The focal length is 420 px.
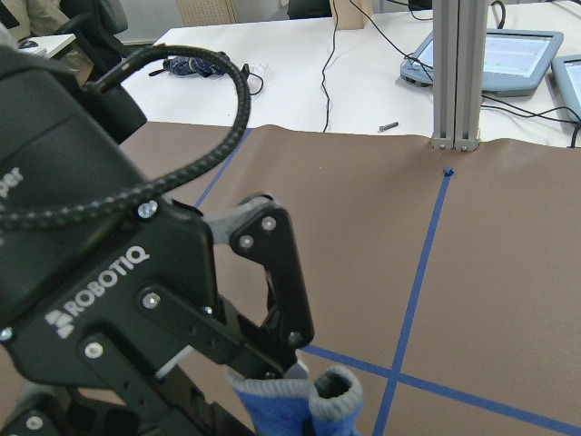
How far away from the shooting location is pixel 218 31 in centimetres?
151.6

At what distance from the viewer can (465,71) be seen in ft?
1.842

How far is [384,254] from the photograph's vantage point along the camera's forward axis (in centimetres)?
57.6

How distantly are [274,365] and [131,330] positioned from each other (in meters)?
0.053

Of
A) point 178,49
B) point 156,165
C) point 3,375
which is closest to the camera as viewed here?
point 178,49

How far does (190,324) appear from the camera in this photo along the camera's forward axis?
0.479 ft

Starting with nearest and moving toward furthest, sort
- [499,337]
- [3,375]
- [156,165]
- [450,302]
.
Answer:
[499,337] < [450,302] < [3,375] < [156,165]

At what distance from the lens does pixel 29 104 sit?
0.130 m

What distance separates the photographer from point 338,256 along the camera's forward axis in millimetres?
594

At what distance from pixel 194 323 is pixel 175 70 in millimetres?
1352

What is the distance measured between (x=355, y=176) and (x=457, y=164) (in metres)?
0.159

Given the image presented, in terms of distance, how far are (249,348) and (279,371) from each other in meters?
0.015

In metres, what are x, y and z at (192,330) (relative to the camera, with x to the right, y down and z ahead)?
(-0.035, 0.040, 0.147)

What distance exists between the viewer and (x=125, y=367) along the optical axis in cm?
14.0

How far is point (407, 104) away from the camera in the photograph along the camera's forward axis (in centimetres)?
95.3

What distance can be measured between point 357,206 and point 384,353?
237 mm

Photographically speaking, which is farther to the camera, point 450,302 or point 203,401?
point 450,302

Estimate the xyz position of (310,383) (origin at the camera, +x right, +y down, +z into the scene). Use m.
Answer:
(0.007, 0.061, 0.154)

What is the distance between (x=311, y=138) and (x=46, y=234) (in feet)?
2.245

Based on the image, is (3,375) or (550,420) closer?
(550,420)

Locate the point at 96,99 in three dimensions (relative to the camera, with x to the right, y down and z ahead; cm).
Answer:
(-8.3, -5.0, 17.9)

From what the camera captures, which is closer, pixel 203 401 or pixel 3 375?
pixel 203 401

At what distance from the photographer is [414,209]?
2.019ft
